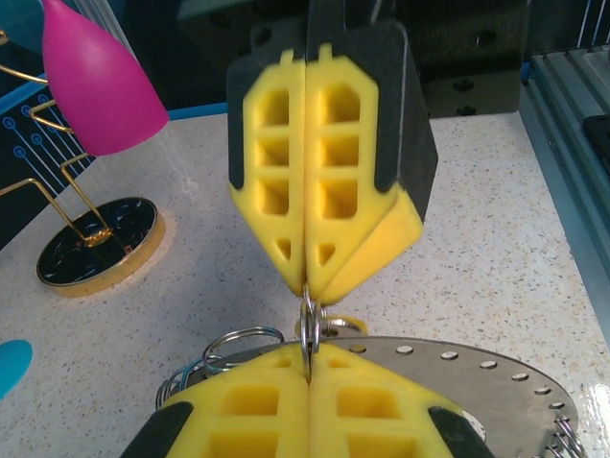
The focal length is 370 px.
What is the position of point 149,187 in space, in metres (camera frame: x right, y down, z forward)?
(-0.236, -0.063, 0.564)

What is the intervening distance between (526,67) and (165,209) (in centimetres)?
57.4

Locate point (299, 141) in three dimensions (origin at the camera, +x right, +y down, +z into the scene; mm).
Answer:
(-1, -22, 96)

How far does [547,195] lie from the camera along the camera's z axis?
0.364 meters

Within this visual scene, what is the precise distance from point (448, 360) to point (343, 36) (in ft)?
0.338

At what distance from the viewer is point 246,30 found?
11.9 cm

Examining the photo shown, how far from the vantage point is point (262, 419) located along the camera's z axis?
61 mm

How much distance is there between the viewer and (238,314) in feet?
1.142

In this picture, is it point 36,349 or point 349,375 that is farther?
point 36,349

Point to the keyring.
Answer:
(568,440)

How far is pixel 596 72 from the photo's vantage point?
1.656 ft

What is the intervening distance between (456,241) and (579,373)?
0.140 meters

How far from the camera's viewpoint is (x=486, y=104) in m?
0.129

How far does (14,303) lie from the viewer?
436 mm

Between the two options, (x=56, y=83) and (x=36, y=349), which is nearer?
(x=56, y=83)

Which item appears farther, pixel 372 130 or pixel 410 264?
pixel 410 264

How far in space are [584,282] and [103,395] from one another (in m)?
0.409

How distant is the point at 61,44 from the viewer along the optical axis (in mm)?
288
